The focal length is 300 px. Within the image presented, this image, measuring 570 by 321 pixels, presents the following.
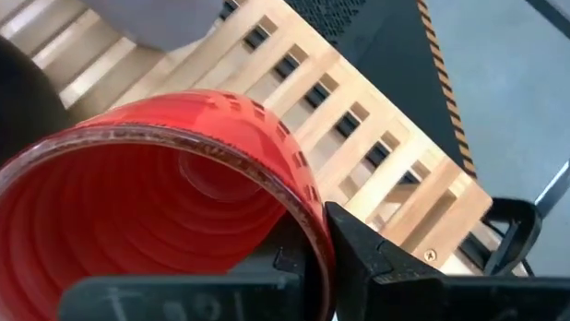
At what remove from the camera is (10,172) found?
7.5 cm

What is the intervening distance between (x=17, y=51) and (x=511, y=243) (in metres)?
0.45

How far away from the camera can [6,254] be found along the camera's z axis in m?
0.09

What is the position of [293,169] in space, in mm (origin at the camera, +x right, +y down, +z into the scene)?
(3, 3, 88)

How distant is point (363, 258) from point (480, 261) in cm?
35.8

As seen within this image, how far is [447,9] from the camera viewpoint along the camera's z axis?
1.16 meters

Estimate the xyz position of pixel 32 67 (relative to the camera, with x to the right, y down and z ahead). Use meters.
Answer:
(-0.131, -0.048, 0.156)

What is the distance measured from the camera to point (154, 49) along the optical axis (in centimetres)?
19.2

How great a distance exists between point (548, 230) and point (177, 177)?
138.4 cm

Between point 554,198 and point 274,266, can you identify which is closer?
point 274,266

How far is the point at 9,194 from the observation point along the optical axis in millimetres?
81

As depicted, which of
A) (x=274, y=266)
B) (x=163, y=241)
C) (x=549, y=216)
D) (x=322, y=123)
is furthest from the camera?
(x=549, y=216)

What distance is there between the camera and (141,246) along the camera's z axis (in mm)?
127

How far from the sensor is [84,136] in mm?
69

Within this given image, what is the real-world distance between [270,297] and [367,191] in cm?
16.1

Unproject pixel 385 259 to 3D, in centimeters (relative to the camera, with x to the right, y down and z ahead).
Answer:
(2.1, 2.1, 6.4)

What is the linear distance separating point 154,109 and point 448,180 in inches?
7.09

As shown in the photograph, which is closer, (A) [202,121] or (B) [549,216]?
(A) [202,121]

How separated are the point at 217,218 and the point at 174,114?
3.11 inches

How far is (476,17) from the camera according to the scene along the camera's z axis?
45.94 inches

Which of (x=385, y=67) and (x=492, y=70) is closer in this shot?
(x=385, y=67)

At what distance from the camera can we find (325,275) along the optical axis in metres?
0.08

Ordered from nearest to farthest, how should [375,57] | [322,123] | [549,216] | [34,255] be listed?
[34,255] → [322,123] → [375,57] → [549,216]
